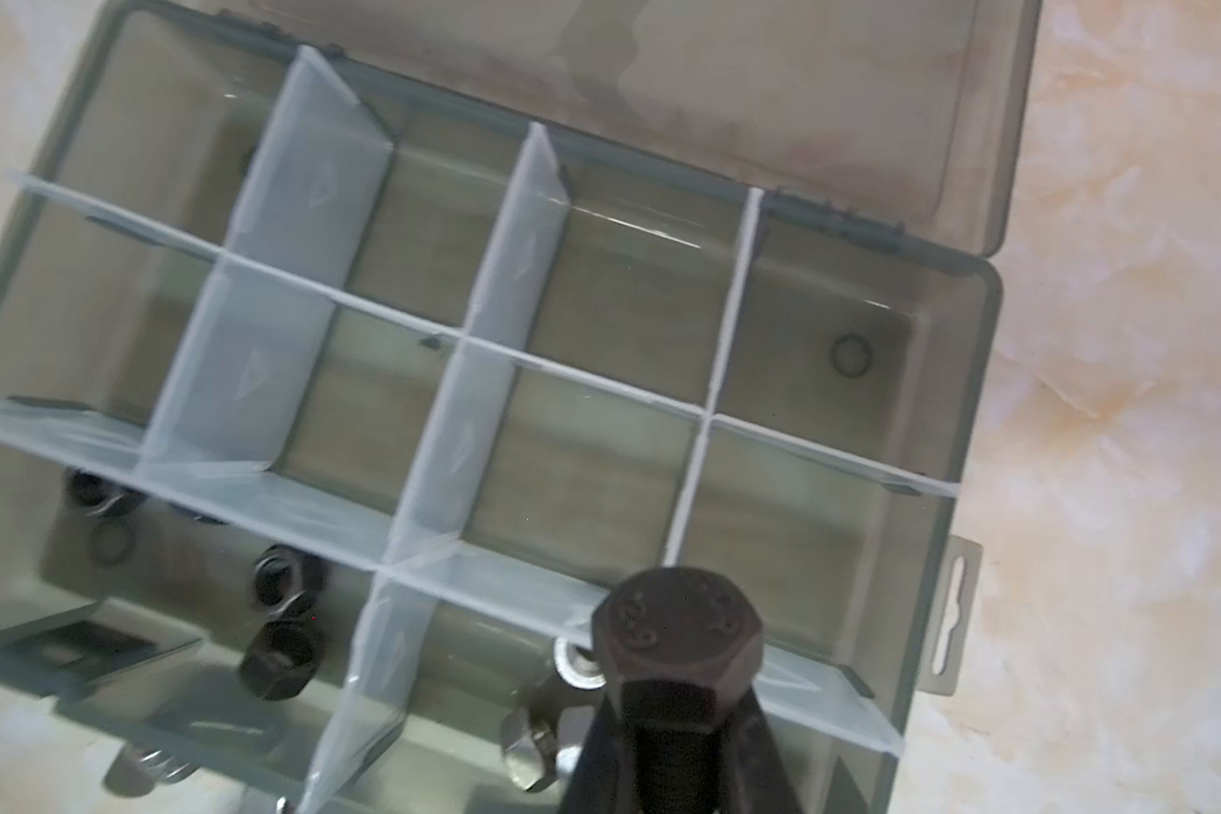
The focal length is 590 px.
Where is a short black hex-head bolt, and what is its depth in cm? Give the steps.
Pixel: (675, 624)
Endpoints: (618, 716), (756, 674)
Size in pixels = sqrt((756 - 618)^2 + (716 - 674)^2) = 144 px
Real size: about 1.9 cm
Depth = focal length * real size / size in pixels = 590 * 1.9 / 144 = 7.8 cm
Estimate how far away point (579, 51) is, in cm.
23.8
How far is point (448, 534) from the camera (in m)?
0.199
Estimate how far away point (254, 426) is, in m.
0.200
